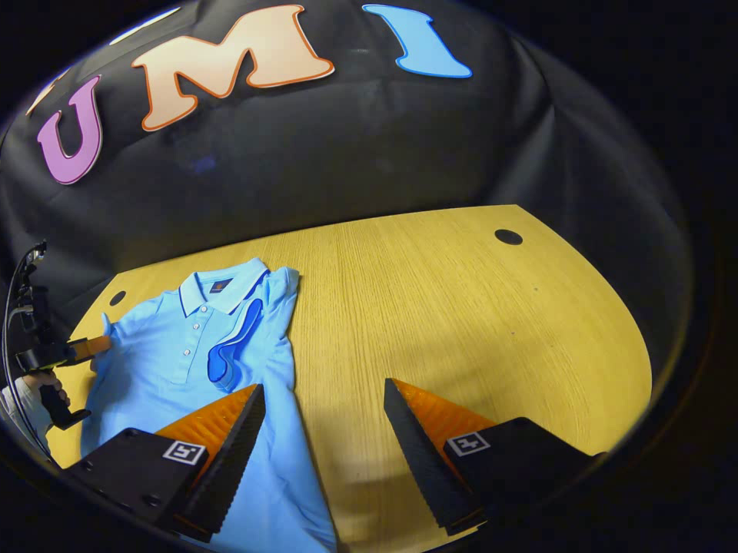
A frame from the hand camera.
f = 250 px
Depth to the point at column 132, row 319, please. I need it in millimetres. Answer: It's about 277 millimetres away.
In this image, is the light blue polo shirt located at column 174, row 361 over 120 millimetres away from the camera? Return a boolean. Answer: true
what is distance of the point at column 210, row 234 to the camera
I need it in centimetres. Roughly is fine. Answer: 43 centimetres or so.
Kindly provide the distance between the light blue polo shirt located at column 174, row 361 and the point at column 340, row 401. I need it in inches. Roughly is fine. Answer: Somewhere around 9 inches.
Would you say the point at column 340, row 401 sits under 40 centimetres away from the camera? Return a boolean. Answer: true
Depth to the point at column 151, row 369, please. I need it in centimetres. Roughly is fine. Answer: Looks like 20 centimetres.
